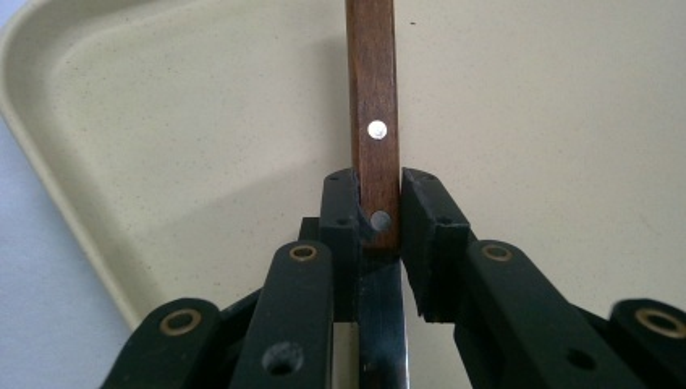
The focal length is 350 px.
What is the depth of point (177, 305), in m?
0.06
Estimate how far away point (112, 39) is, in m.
0.12
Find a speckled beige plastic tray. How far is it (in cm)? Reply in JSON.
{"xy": [175, 99], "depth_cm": 11.8}
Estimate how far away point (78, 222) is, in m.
0.10
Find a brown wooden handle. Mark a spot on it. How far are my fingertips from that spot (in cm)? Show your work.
Where the fingertips would meet: at (374, 200), depth ≈ 11.2 cm
Brown wooden handle: at (372, 89), depth ≈ 9.8 cm
Ahead = object depth - fingertip depth = 9.8 - 11.2 = -1.4 cm
Right of the fingertips ≈ -0.2 cm
Down from the fingertips ≈ -3.1 cm
Distance = √(ahead² + right² + down²) = √((-1.4)² + (-0.2)² + (-3.1)²) = 3.4 cm
